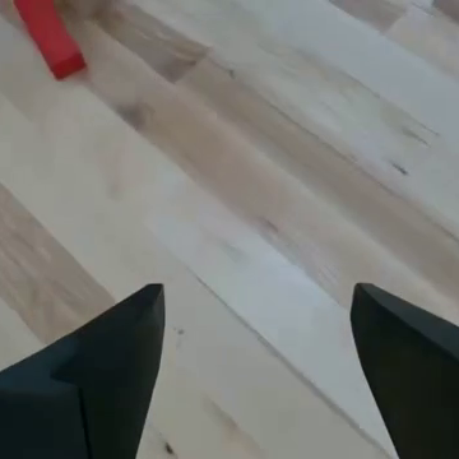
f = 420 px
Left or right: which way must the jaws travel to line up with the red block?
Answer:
left
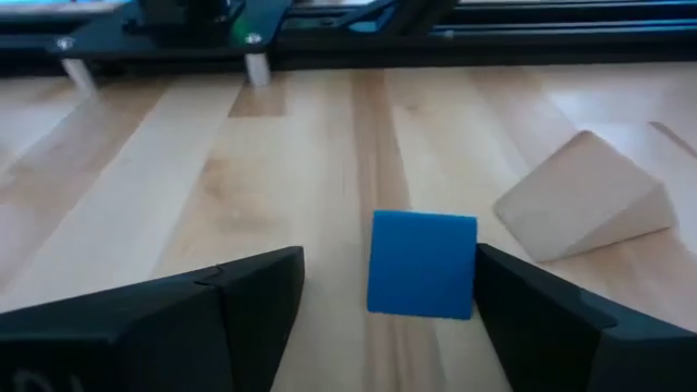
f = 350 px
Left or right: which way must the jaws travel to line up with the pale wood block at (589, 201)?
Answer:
right
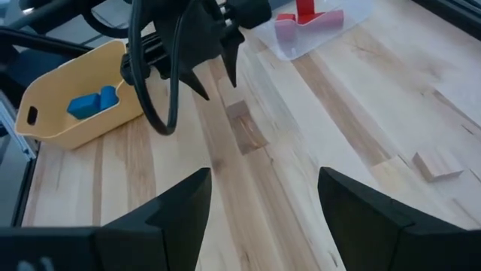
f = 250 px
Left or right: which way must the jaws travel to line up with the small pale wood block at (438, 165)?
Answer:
right
